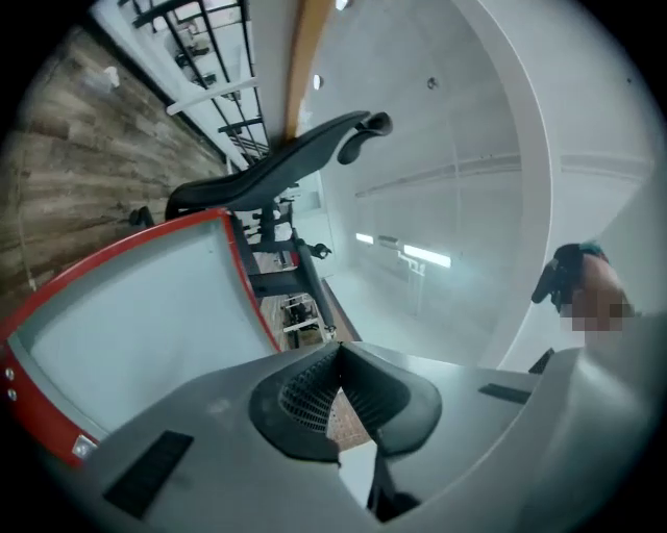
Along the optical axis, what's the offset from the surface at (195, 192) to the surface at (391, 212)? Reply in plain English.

The surface at (391, 212) is farther by 13 feet.

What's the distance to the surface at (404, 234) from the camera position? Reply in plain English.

Approximately 13 feet.

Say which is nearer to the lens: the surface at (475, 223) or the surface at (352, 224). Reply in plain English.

the surface at (475, 223)

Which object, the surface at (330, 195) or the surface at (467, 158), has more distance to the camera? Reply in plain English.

Probably the surface at (330, 195).

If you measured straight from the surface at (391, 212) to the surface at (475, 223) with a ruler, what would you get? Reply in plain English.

About 8 feet, straight-line.

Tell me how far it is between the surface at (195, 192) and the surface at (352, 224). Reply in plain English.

approx 20 feet

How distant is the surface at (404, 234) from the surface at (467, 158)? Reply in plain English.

Estimated: 7 feet.

